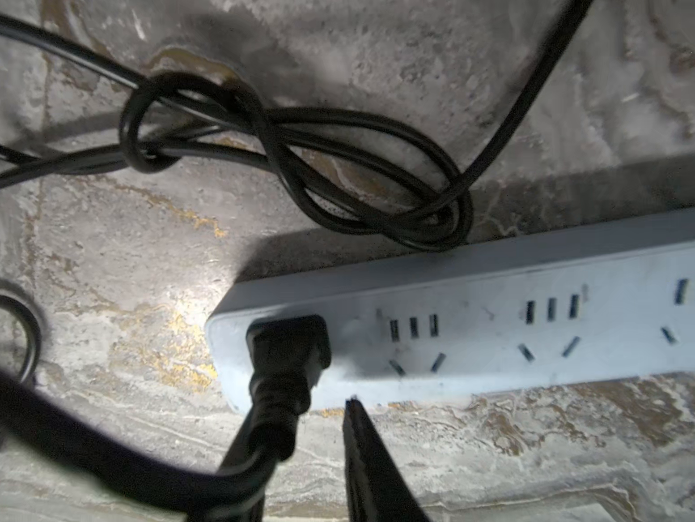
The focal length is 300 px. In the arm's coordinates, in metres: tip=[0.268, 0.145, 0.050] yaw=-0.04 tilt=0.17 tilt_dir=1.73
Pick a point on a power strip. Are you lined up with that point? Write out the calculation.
Power strip: pixel (544, 329)
Where the gripper would land: (313, 379)
Gap right in the image ≈ 0.077 m
Gap up in the image ≈ 0.023 m
Image right, in the arm's axes = (cos(yaw), sin(yaw)) = (cos(-0.04), sin(-0.04)) = (0.999, -0.040)
Image up, in the arm's axes = (-sin(yaw), cos(yaw)) = (0.040, 0.999)
Move = gap right · image right + gap up · image up = 0.077 · (0.999, -0.040) + 0.023 · (0.040, 0.999) = (0.078, 0.020) m
Target = tip + move = (0.268, 0.145) + (0.078, 0.020) = (0.346, 0.165) m
Length of the move = √(0.078² + 0.020²) = 0.081 m
Lined up (within 0.02 m)? 0.081 ≥ 0.02, so no
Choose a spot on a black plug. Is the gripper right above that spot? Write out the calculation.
Black plug: pixel (288, 352)
Where the gripper would land: (313, 379)
Gap right in the image ≈ -0.008 m
Gap up in the image ≈ 0.020 m
Image right, in the arm's axes = (cos(yaw), sin(yaw)) = (cos(-0.04), sin(-0.04)) = (0.999, -0.040)
Image up, in the arm's axes = (-sin(yaw), cos(yaw)) = (0.040, 0.999)
Move = gap right · image right + gap up · image up = -0.008 · (0.999, -0.040) + 0.020 · (0.040, 0.999) = (-0.007, 0.020) m
Target = tip + move = (0.268, 0.145) + (-0.007, 0.020) = (0.261, 0.165) m
Length of the move = √((-0.007)² + 0.020²) = 0.021 m
Lined up (within 0.02 m)? 0.021 ≥ 0.02, so no
